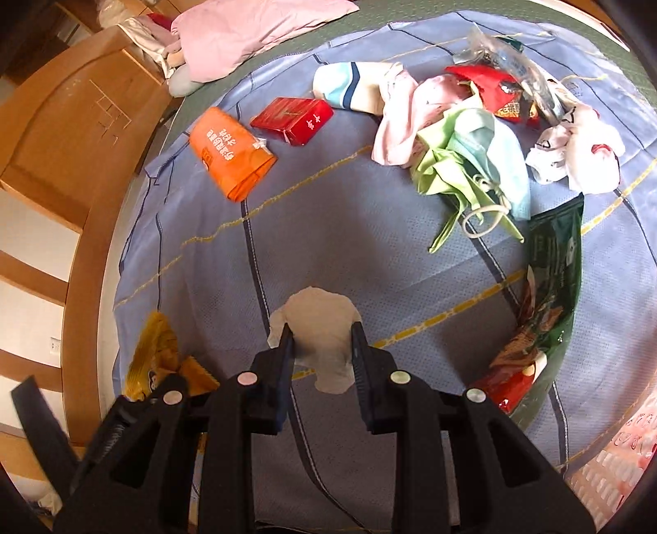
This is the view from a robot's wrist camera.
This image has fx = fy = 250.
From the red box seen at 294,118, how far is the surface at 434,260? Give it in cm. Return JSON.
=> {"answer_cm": 20.4}
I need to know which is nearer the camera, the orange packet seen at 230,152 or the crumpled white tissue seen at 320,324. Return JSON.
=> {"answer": "crumpled white tissue"}
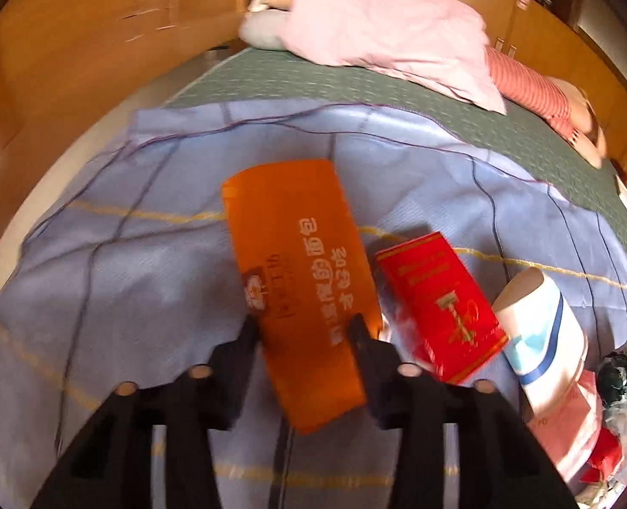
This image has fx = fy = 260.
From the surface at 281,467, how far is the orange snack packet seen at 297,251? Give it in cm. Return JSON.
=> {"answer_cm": 11.3}
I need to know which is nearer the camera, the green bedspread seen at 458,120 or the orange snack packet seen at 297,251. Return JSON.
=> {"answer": "orange snack packet"}
